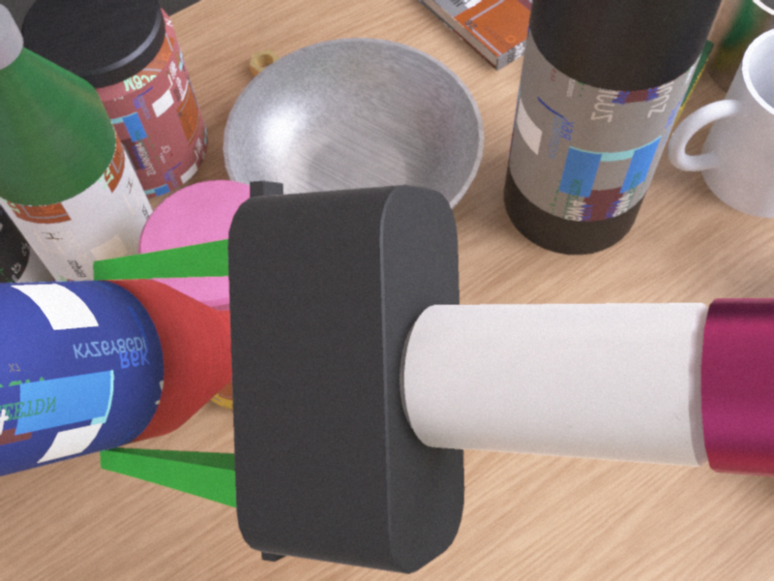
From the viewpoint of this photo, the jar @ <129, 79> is 509mm away.
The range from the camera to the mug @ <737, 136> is 542mm.
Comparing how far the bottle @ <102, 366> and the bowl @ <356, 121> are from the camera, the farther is the bowl.
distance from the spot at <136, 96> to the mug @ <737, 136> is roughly 356mm
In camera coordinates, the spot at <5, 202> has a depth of 451mm.
